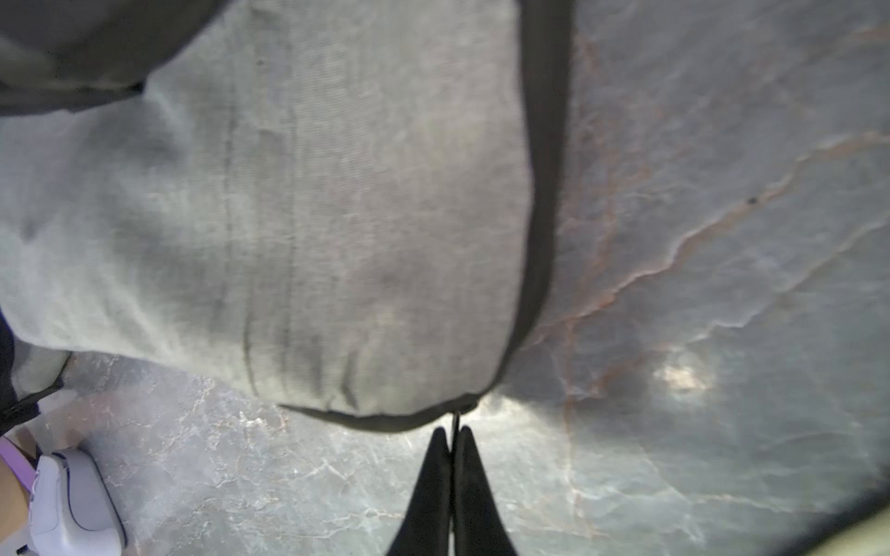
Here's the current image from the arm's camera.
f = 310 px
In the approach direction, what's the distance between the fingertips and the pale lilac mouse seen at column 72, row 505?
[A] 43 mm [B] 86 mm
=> [B]
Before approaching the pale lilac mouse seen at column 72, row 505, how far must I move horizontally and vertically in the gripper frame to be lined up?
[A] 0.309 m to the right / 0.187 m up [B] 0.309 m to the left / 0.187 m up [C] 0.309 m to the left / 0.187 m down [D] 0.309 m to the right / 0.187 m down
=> [C]
